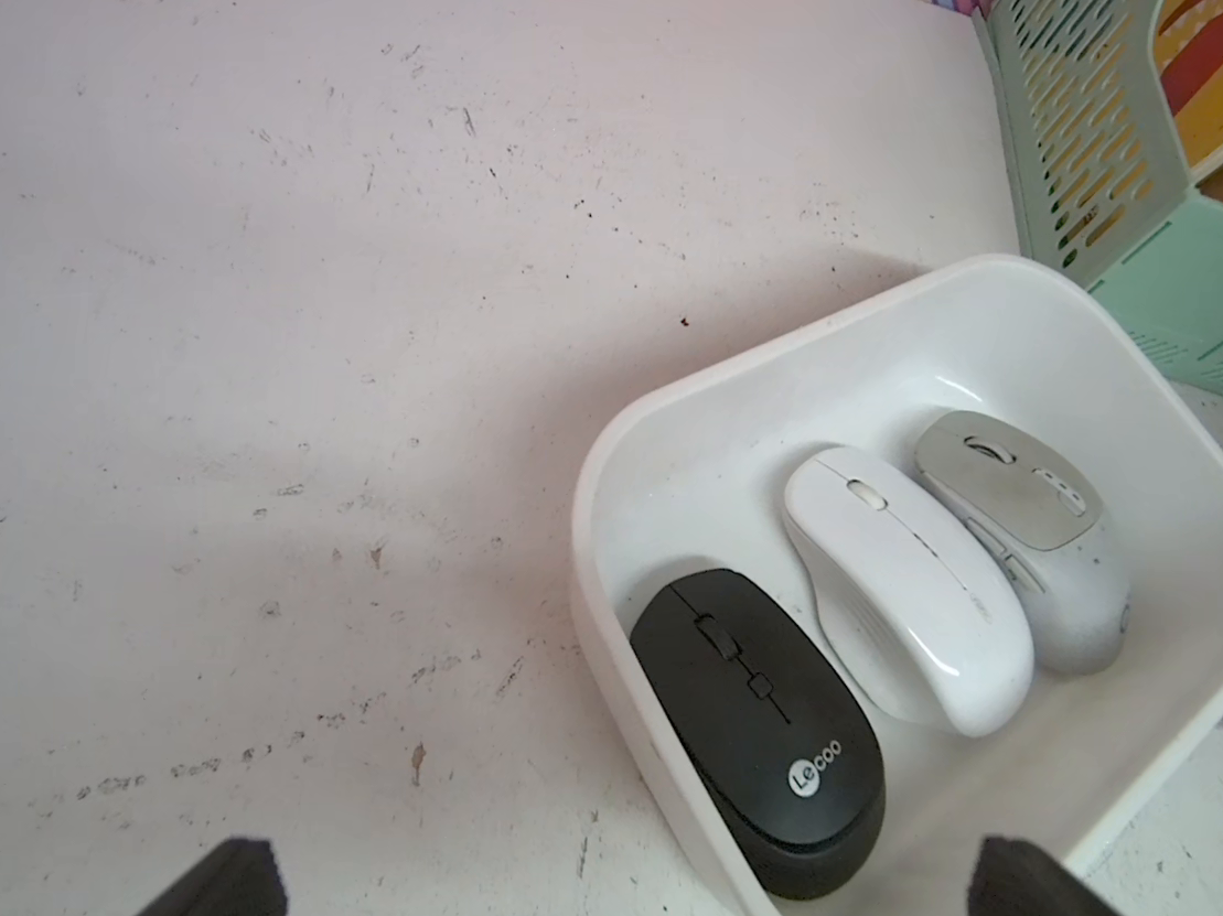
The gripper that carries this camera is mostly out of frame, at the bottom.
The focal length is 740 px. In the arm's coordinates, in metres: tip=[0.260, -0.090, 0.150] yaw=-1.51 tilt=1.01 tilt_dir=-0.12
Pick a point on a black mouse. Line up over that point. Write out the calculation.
Black mouse: at (751, 731)
Spot straight below the gripper: (491, 903)
Offset right in the picture ≈ 0.071 m
Offset up in the picture ≈ 0.041 m
Picture right, in the arm's axes = (cos(yaw), sin(yaw)) = (cos(-1.51), sin(-1.51)) = (0.061, -0.998)
Picture up, in the arm's axes = (-sin(yaw), cos(yaw)) = (0.998, 0.061)
Move = offset right × picture right + offset up × picture up = 0.071 × (0.061, -0.998) + 0.041 × (0.998, 0.061) = (0.045, -0.068) m
Goal = tip + move = (0.260, -0.090) + (0.045, -0.068) = (0.305, -0.158) m
Distance to move = √(0.045² + (-0.068)²) = 0.082 m
Lined up before moving (within 0.02 m)? 0.082 ≥ 0.02, so no
